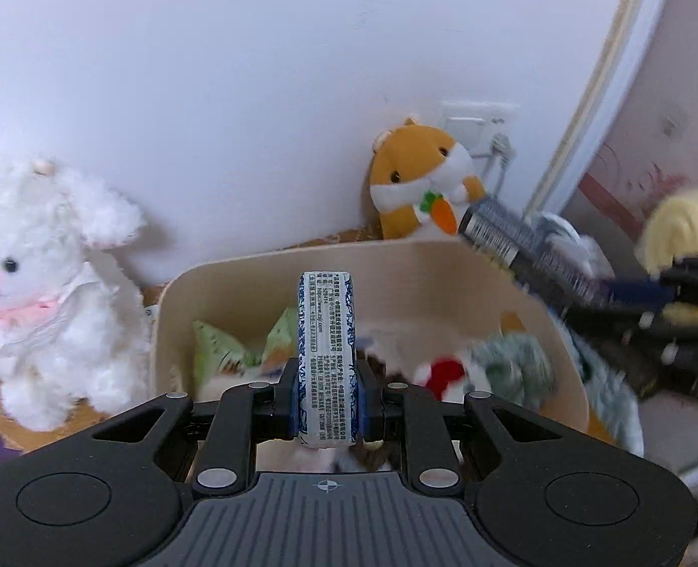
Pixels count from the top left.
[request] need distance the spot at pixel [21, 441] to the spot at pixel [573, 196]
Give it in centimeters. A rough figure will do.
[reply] That's roughly 99 cm.
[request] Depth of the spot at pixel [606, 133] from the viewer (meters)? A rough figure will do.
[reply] Approximately 0.58 m.
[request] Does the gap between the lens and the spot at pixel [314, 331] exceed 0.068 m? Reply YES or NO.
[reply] YES
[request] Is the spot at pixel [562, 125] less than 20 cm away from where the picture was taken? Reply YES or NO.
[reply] NO
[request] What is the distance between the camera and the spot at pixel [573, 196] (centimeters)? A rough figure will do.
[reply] I'd estimate 70 cm.
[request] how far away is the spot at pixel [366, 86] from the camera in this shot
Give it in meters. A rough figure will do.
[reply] 0.34 m or so.
